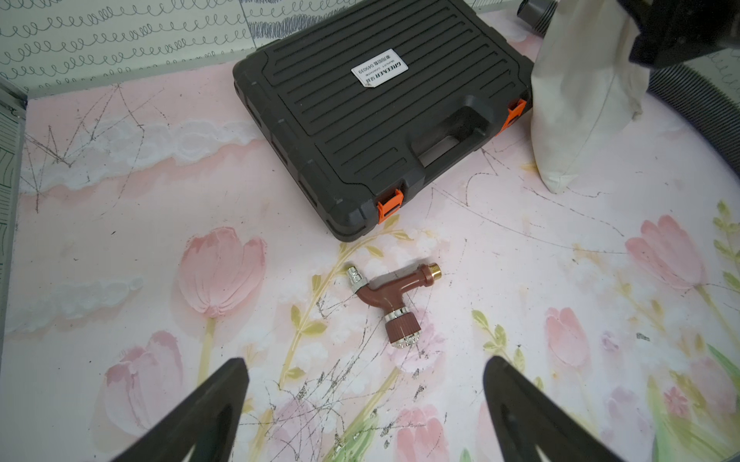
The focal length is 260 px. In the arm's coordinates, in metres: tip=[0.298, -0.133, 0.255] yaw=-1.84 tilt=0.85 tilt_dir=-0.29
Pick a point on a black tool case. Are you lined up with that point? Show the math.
Black tool case: at (363, 143)
Spot straight below the gripper: (360, 347)
Offset right in the picture: about 0.002 m
Offset up in the picture: about 0.214 m
Picture right, in the arm's axes = (cos(yaw), sin(yaw)) = (cos(-1.84), sin(-1.84)) = (-0.266, -0.964)
Picture up, in the arm's axes = (-sin(yaw), cos(yaw)) = (0.964, -0.266)
Move = offset right * picture right + offset up * picture up = 0.002 * (-0.266, -0.964) + 0.214 * (0.964, -0.266) = (0.206, -0.059) m
Target = tip + move = (0.298, -0.133) + (0.206, -0.059) = (0.504, -0.192) m
Distance to move = sqrt(0.206^2 + (-0.059)^2) = 0.214 m
Lined up (within 0.02 m)? 0.214 >= 0.02, so no
